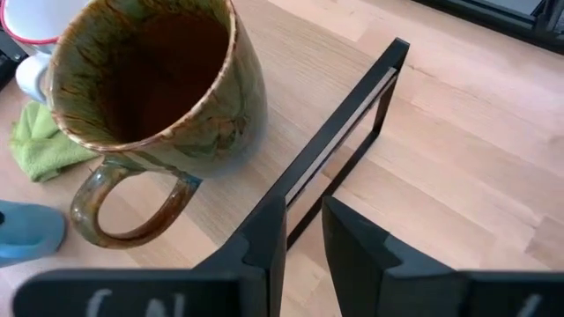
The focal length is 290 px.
If the white mug @ 36,18 is handed over to where the brown mug @ 157,96 sits, which way does it travel in the image, left or right?
Answer: right
To help a person at the camera spot the white mug @ 36,18, should I tell them it's right or left of the brown mug @ 157,96?
Answer: left
